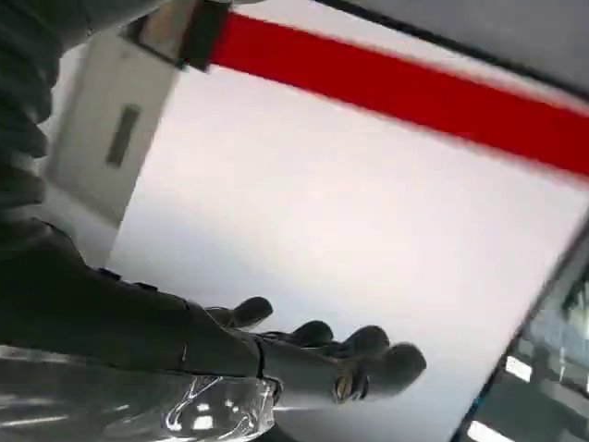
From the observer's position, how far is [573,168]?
0.776 feet

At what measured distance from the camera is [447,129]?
26.5 cm

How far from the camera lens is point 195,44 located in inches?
13.26

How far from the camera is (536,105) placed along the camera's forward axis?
24.1 centimetres

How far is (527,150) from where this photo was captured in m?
0.245

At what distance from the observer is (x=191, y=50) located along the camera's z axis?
1.109ft

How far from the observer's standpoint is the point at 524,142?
24.6 cm

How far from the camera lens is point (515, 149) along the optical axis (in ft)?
0.813
